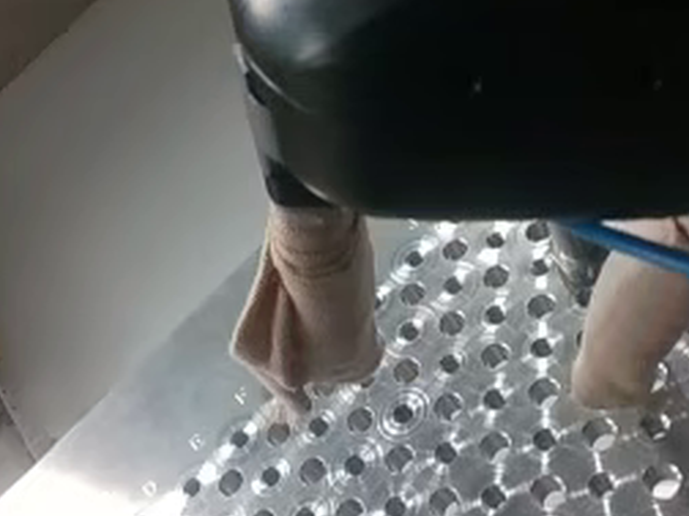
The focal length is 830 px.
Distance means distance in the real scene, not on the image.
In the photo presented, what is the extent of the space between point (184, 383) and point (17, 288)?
1485 mm

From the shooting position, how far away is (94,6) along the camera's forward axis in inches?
90.41

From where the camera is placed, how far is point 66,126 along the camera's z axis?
77.35 inches

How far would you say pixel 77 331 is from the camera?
4.930 ft

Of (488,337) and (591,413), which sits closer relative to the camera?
(591,413)

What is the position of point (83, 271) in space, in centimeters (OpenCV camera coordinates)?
(-47.5, 2.7, 159.6)

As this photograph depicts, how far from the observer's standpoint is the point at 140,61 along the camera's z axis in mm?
1993

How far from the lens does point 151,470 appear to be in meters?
0.272

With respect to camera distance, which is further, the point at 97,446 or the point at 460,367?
the point at 97,446

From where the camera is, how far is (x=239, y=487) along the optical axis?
0.252 m

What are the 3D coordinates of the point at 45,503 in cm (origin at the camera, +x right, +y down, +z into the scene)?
(-9.9, 8.2, 28.8)

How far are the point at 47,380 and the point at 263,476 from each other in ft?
4.288

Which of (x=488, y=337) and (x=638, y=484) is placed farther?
(x=488, y=337)

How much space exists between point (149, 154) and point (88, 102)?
350 mm

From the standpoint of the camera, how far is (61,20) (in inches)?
91.07

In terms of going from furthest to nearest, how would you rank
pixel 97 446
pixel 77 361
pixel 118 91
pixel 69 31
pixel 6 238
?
pixel 69 31
pixel 118 91
pixel 6 238
pixel 77 361
pixel 97 446

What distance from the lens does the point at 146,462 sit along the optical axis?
10.87 inches

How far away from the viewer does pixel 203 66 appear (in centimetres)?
184.0

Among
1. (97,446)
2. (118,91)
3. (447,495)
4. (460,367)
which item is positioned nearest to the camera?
(447,495)

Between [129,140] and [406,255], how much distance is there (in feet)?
5.290

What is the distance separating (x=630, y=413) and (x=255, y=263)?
5.95 inches

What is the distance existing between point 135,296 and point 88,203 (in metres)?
0.331

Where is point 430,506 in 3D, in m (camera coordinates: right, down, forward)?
(0.023, 0.066, 0.215)
